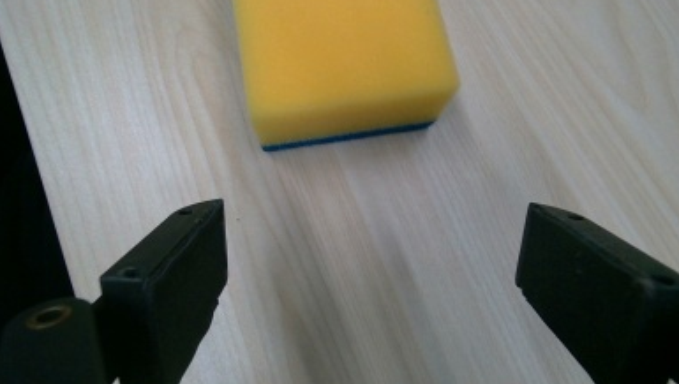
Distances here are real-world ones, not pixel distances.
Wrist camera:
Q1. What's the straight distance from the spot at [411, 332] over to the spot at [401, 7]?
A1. 0.115m

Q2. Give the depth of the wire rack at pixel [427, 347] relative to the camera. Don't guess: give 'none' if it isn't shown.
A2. none

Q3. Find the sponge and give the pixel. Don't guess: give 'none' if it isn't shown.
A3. [343, 55]

